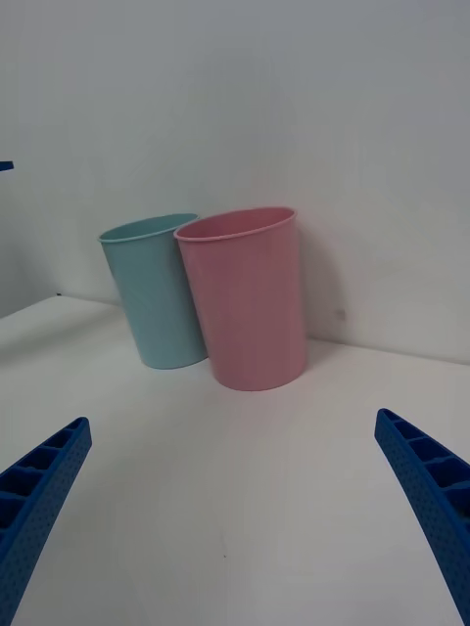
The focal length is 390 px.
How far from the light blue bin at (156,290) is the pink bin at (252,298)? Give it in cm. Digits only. 16.9
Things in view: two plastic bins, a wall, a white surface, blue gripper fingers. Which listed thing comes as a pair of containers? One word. Bins
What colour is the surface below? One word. White
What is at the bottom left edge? It is a blue gripper finger.
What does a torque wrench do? It tightens a fastener to a set torque.
